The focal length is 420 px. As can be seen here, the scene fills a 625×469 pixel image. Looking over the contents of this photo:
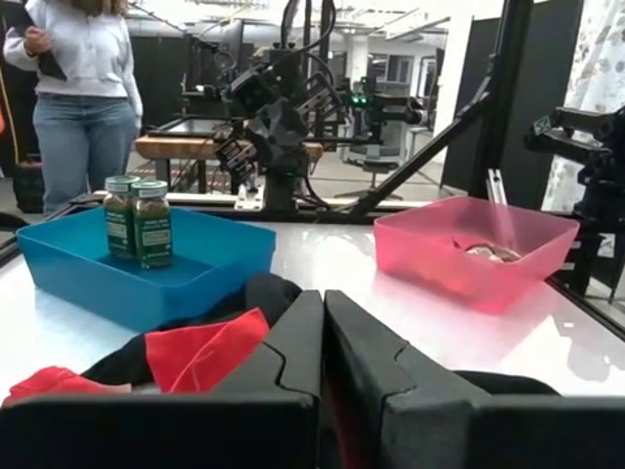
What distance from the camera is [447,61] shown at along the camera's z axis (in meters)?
4.010

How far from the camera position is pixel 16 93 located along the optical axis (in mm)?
2876

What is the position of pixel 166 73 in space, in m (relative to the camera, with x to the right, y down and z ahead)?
(-1.083, -1.186, 3.050)

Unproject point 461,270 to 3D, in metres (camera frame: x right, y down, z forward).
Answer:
(0.170, 0.041, 0.495)

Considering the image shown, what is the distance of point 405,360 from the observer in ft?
0.223

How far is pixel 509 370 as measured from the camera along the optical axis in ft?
1.298

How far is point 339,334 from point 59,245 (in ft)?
1.753

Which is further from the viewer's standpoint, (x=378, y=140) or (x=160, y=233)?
(x=378, y=140)

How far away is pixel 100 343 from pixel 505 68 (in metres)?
0.708

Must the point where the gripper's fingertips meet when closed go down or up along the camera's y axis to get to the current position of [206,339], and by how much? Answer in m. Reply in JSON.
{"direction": "down", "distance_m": 0.056}

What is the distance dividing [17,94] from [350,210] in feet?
10.437

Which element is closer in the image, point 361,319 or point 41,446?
point 41,446

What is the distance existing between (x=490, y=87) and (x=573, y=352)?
45.7 cm

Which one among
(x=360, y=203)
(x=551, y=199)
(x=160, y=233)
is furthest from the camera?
(x=551, y=199)

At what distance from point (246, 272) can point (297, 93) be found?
11.24 inches

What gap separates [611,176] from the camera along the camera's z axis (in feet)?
2.593

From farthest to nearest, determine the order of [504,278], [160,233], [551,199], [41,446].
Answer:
1. [551,199]
2. [160,233]
3. [504,278]
4. [41,446]

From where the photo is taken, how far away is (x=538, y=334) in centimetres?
45.9

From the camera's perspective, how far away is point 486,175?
2.504 ft

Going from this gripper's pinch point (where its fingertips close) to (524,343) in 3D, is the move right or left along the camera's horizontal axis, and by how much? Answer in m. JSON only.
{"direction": "right", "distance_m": 0.212}

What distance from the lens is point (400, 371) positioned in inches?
2.53

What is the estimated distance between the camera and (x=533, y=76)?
3.044 meters

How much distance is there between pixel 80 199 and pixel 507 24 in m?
0.788

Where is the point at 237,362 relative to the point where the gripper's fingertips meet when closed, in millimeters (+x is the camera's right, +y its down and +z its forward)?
(-49, 57, 142)

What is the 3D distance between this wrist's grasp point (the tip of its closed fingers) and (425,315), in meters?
0.396

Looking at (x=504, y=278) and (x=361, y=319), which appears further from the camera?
(x=504, y=278)

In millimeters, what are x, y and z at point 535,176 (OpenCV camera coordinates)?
(1614, -420, 3152)
